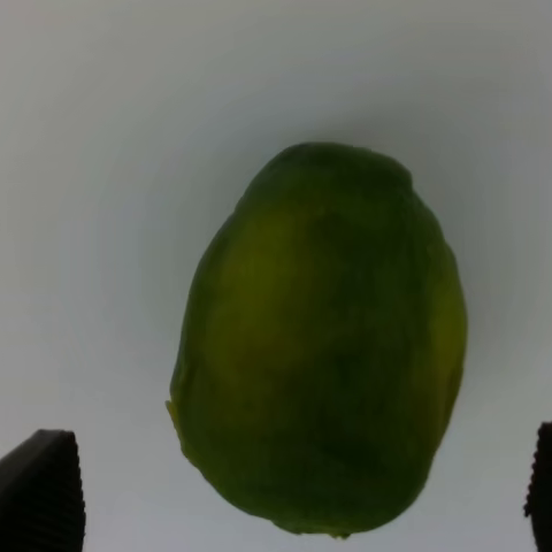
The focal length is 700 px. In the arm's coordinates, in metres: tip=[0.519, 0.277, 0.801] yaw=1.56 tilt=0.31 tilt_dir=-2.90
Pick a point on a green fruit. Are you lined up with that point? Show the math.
Green fruit: pixel (314, 390)
Going straight down, the gripper lands at: (307, 431)
Gap right in the picture ≈ 0.001 m
Gap up in the picture ≈ 0.008 m
Picture right, in the arm's axes = (cos(yaw), sin(yaw)) = (cos(1.56), sin(1.56)) = (0.011, 1.000)
Picture up, in the arm's axes = (-sin(yaw), cos(yaw)) = (-1.000, 0.011)
Move = gap right × picture right + gap up × picture up = 0.001 × (0.011, 1.000) + 0.008 × (-1.000, 0.011) = (-0.008, 0.001) m
Goal = tip + move = (0.519, 0.277) + (-0.008, 0.001) = (0.511, 0.278) m
Distance to move = √((-0.008)² + 0.001²) = 0.008 m
Lined up (within 0.02 m)? 0.008 < 0.02, so yes
